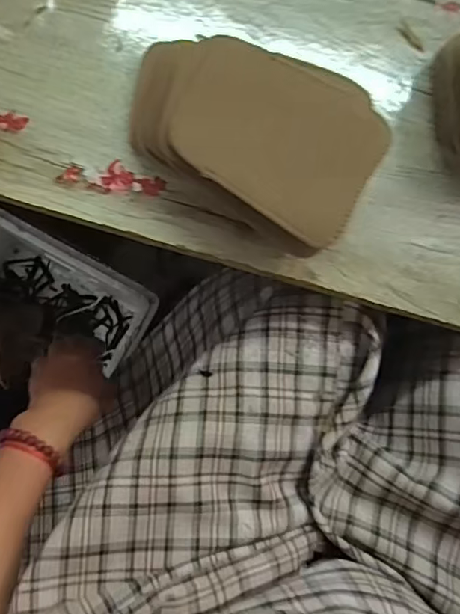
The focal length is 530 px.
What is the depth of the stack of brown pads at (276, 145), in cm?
32.2
